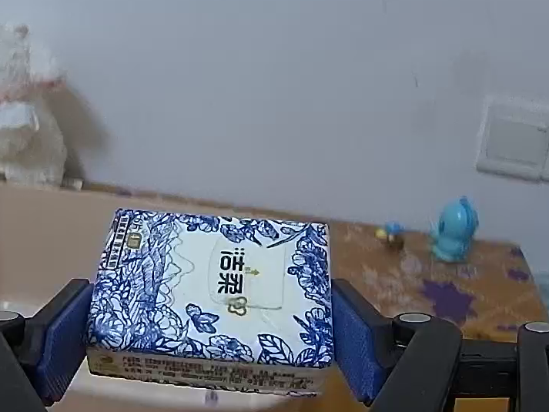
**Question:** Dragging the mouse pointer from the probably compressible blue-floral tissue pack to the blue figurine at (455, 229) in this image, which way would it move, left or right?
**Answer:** Right.

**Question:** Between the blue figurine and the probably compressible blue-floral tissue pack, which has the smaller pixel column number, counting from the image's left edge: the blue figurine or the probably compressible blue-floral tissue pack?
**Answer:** The probably compressible blue-floral tissue pack.

